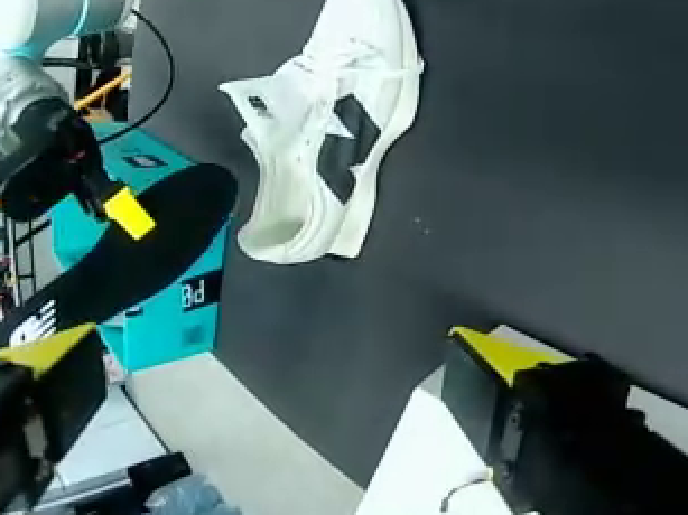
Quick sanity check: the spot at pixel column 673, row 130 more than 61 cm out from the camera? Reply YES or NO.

NO

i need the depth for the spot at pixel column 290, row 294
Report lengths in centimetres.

59

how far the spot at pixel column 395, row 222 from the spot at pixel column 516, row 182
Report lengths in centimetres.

13

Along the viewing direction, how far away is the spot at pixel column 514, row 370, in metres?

0.09

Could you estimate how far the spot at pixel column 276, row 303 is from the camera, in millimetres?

615

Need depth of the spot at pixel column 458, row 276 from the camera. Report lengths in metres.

0.43

